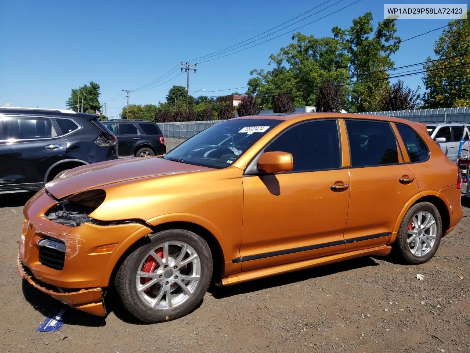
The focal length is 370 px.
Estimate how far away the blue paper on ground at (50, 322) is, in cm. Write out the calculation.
Opposite edges: (35, 330), (64, 312)
True span ≈ 27.0 cm
Span in pixels = √((64 − 35)² + (330 − 312)²) = 34 px
Distance = focal length × true span / span in pixels = 370 × 27.0 / 34 = 293.8 cm
